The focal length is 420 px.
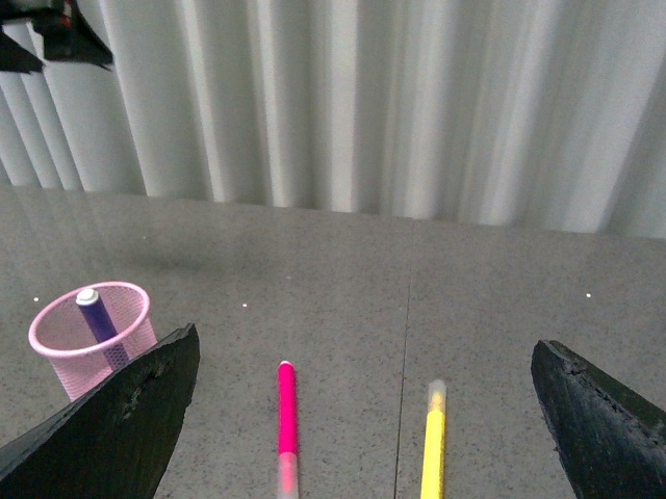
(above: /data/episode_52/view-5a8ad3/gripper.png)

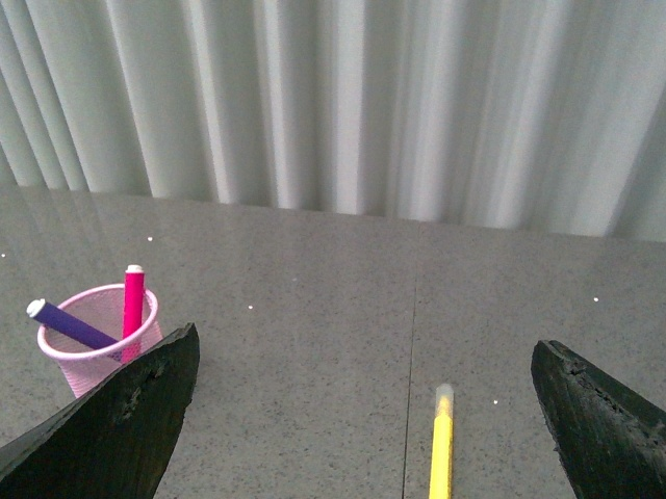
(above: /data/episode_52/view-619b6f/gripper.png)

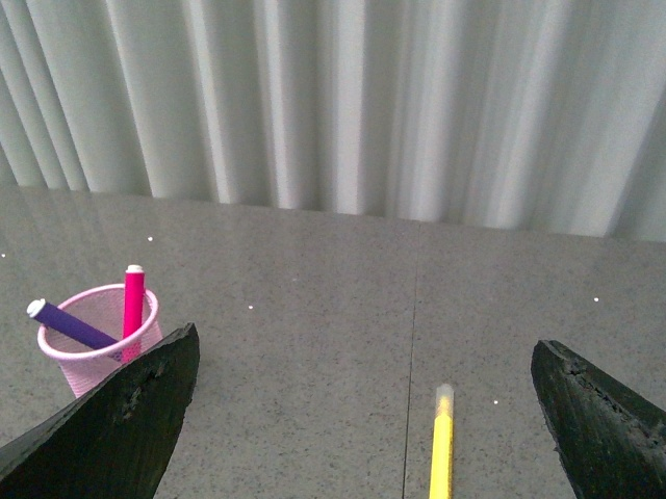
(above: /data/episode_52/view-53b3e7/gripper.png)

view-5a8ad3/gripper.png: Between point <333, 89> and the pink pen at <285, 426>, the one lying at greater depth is point <333, 89>.
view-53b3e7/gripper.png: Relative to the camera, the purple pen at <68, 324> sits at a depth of 31.1 cm.
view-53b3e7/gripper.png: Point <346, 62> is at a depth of 59.1 cm.
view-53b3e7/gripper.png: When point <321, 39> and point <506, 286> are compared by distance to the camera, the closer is point <506, 286>.
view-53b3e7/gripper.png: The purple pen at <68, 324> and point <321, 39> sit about 50.8 cm from each other.
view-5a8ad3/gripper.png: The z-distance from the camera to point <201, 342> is 43.1 cm.
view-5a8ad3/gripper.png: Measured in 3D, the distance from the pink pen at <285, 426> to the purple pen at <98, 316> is 17.0 cm.
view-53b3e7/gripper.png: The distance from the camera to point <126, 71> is 63.9 cm.
